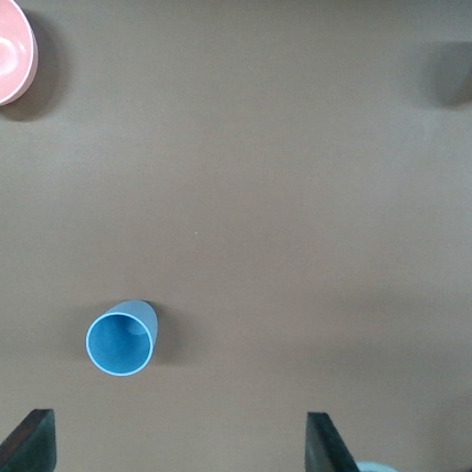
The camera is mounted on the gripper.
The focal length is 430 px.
Forward gap along the gripper's axis between gripper tips and the light-blue cup @ (123, 334)? No need to be exact.
It's 413 mm.
Estimate the left/right move needed to align the gripper with the light-blue cup @ (123, 334). No need to be exact.
Best guess: 107 mm left.
